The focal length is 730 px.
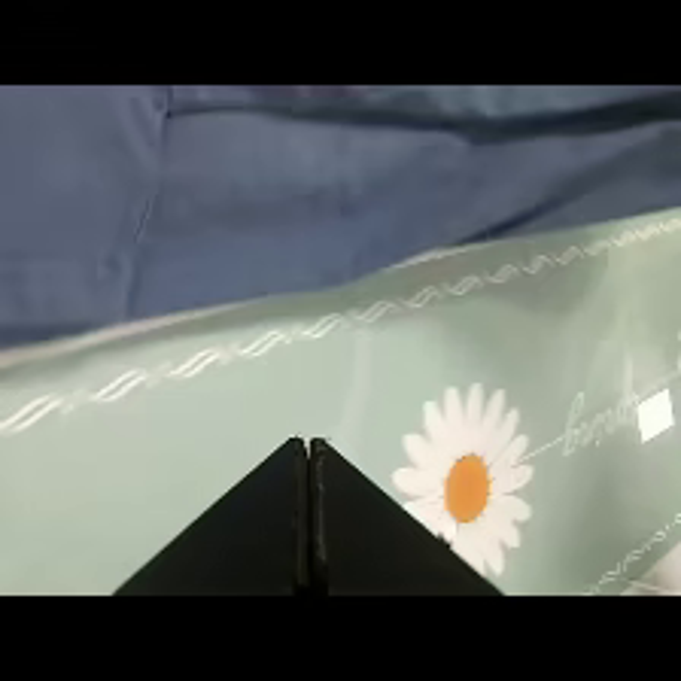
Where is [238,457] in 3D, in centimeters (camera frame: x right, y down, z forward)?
(-3.5, 4.7, 32.7)

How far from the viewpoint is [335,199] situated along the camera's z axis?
364 millimetres

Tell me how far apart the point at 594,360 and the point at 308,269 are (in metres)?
0.252

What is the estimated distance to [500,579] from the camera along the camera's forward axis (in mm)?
436

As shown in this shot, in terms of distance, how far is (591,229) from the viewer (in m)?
0.505

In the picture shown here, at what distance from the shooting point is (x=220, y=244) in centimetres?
32.2

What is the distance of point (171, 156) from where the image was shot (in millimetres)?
305

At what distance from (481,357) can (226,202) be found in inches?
7.42

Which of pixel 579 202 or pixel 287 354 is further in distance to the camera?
pixel 579 202

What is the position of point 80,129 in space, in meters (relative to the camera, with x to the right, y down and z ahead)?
(-0.091, -0.086, 0.280)

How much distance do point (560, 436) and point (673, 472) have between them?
154 mm

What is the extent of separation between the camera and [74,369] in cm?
28.2

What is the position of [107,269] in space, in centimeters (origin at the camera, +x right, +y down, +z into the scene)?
(-8.3, -3.3, 28.9)

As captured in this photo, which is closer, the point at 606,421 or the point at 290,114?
the point at 290,114

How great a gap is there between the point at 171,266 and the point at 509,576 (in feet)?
0.922

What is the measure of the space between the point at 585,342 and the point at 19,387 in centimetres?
37.3

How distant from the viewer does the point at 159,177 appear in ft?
0.990

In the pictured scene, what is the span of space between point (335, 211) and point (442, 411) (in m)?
0.128

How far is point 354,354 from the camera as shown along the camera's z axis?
0.370m

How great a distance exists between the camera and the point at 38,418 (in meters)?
0.273
